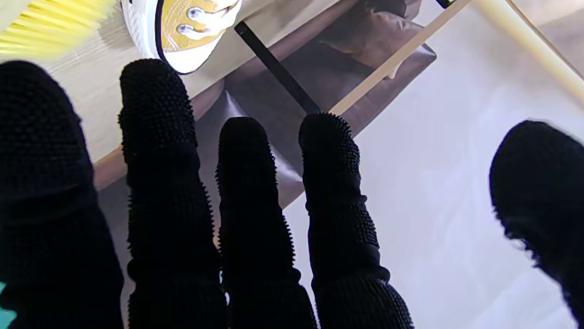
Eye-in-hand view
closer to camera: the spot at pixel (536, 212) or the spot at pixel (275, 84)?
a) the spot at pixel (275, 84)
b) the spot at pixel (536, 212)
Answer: b)
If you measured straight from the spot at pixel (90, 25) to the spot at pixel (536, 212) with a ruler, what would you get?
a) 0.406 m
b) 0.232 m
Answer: b)
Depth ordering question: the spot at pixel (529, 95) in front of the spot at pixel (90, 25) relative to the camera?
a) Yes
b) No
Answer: b)
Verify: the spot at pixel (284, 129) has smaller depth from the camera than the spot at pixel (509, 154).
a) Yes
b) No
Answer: b)
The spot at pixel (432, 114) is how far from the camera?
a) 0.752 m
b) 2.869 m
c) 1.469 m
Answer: a)
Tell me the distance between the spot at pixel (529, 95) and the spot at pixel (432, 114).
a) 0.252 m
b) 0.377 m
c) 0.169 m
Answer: a)
